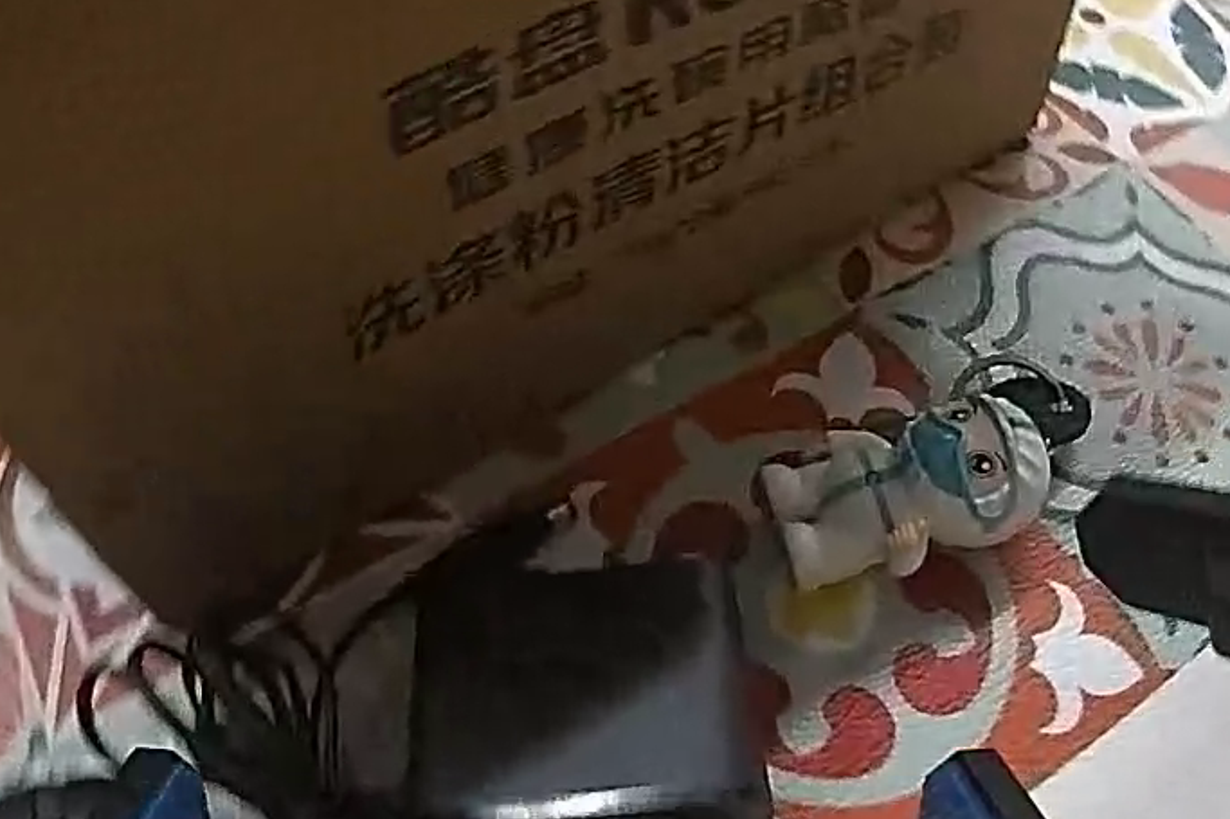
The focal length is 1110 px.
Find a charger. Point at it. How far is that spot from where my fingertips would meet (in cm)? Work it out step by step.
Where the fingertips would meet: pixel (560, 761), depth ≈ 13.1 cm
Charger: pixel (577, 710), depth ≈ 15.8 cm
Forward = object depth - fingertip depth = 15.8 - 13.1 = 2.7 cm
Right of the fingertips ≈ 0.2 cm
Down from the fingertips ≈ -0.1 cm
Distance = sqrt(forward^2 + right^2 + down^2) = sqrt(2.7^2 + 0.2^2 + (-0.1)^2) = 2.7 cm
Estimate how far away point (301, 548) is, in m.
0.199
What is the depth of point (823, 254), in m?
0.234
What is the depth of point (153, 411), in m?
0.151
